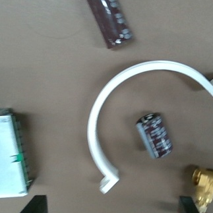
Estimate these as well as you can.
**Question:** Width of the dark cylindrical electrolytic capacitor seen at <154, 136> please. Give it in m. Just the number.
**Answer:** 0.030

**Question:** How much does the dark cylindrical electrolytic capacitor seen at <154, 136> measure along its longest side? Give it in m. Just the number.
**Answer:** 0.052

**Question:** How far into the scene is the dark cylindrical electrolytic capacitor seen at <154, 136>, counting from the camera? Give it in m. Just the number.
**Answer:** 0.290

